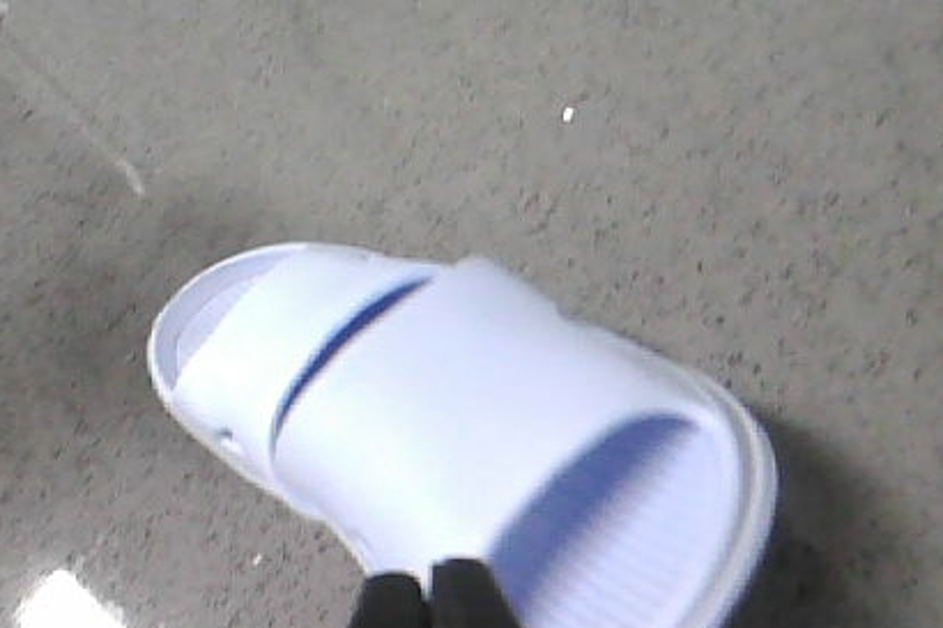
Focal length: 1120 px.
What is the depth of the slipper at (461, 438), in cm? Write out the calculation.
Real size ≈ 8.7 cm
Edge pixels: (371, 574), (551, 305)
Size in the image = √((551 - 371)² + (574 - 305)²) = 324 px
Distance from the camera = focal length · real size / size in the image = 1120 · 8.7 / 324 = 30.1 cm
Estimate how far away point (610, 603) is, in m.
0.251
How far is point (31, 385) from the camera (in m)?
0.555
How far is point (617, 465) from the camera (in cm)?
27.1
